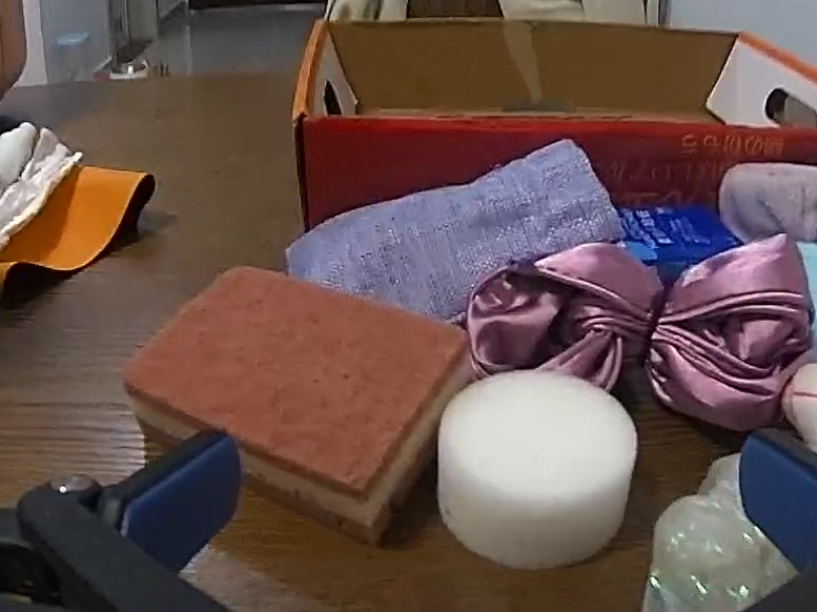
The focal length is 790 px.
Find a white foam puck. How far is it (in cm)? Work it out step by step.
Location: (535, 470)
Endpoints: (438, 468), (633, 472)
Span in the image = √((633 - 438)² + (472 - 468)²) = 195 px
Actual span ≈ 5.6 cm
Distance from the camera = focal length · actual span / span in the image = 790 · 5.6 / 195 = 22.7 cm
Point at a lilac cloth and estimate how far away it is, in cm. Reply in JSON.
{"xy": [446, 229], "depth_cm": 30.6}
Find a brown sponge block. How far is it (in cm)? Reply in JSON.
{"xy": [299, 385], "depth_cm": 23.2}
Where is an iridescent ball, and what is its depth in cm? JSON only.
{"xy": [708, 556], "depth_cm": 17.7}
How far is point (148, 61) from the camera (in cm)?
335.3
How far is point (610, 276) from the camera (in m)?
0.28
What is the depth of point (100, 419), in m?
0.26
